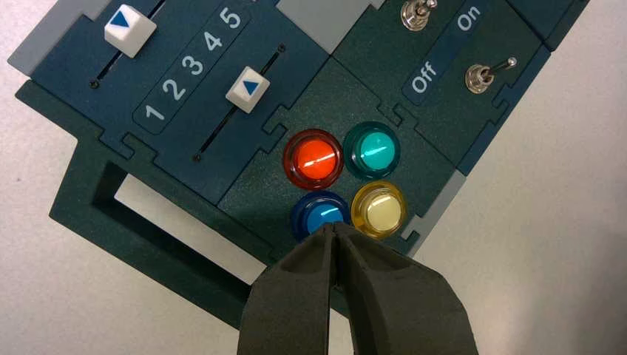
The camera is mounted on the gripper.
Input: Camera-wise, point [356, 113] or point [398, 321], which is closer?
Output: point [398, 321]
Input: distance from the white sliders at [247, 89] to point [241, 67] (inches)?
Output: ~0.6 in
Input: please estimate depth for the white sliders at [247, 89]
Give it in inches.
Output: ~6.3 in
